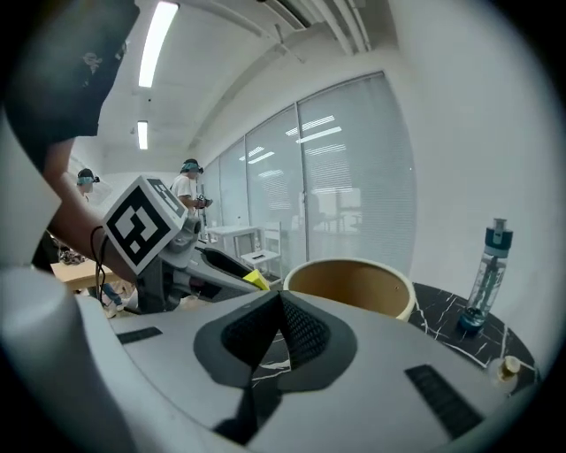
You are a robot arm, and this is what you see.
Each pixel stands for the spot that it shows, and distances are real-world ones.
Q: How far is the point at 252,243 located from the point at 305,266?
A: 80.3 inches
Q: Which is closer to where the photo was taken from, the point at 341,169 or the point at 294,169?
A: The point at 341,169
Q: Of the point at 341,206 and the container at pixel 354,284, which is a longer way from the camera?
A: The point at 341,206
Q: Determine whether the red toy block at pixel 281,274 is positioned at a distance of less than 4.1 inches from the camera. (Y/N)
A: I can't answer that: there isn't a red toy block in the photo.
